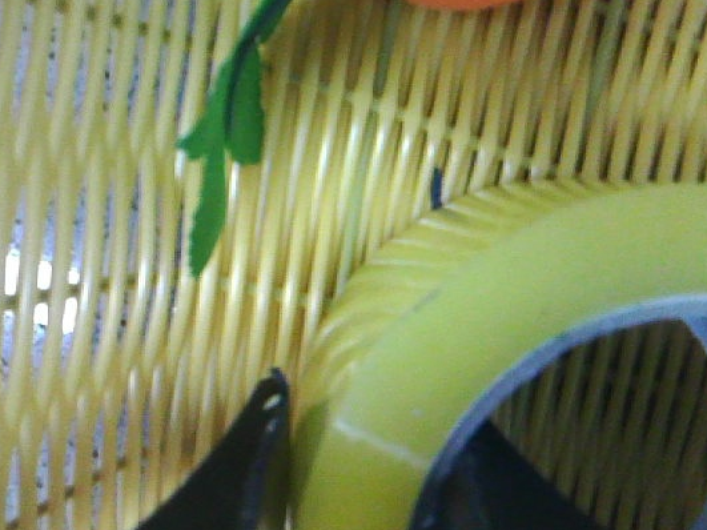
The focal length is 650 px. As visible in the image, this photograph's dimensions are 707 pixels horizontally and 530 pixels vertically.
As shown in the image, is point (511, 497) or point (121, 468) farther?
point (121, 468)

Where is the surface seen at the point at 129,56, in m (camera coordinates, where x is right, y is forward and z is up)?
(-0.044, 0.127, 0.041)

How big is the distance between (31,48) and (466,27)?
8.7 centimetres

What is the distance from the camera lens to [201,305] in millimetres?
135

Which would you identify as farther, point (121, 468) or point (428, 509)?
point (121, 468)

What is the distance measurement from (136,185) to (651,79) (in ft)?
0.362

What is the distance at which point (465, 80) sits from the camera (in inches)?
5.40

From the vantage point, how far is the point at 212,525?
2.89 inches

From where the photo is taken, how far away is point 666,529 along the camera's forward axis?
0.153m

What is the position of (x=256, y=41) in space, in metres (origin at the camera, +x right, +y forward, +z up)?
(-0.019, 0.130, 0.045)

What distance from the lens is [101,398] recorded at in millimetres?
135

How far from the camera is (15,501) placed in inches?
5.36

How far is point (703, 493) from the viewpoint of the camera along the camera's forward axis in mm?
153

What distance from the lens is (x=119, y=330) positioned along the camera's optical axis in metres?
0.134

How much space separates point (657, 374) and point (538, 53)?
0.250 ft

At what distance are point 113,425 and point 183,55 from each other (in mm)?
77

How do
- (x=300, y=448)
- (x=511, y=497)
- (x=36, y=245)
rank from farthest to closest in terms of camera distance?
(x=36, y=245) → (x=300, y=448) → (x=511, y=497)

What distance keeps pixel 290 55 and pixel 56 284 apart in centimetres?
6.6

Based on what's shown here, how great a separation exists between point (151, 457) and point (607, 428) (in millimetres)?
100

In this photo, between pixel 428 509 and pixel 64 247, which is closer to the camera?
pixel 428 509

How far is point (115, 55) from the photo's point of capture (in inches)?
4.99

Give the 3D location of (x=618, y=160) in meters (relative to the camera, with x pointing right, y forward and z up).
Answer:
(0.057, 0.142, 0.023)

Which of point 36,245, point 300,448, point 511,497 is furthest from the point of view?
point 36,245
